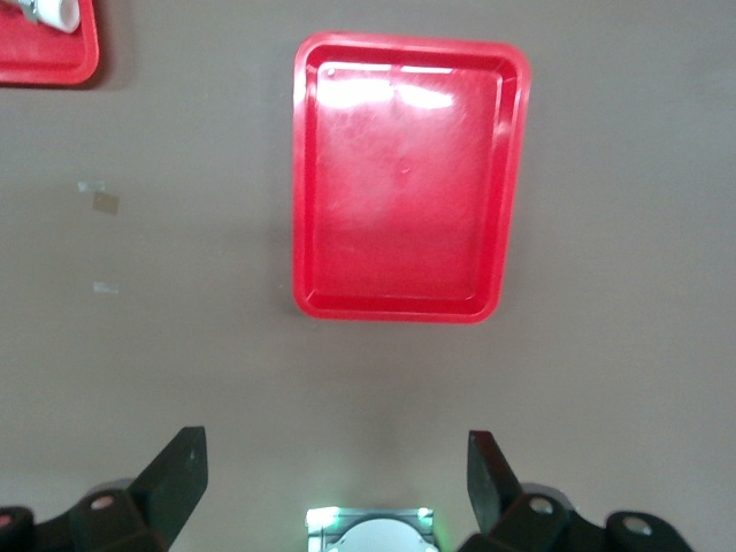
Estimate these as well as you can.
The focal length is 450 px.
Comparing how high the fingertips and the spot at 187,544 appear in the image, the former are higher.
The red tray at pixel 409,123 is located 44.6 centimetres from the end effector's fingertips.
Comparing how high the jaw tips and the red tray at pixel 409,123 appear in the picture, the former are lower.
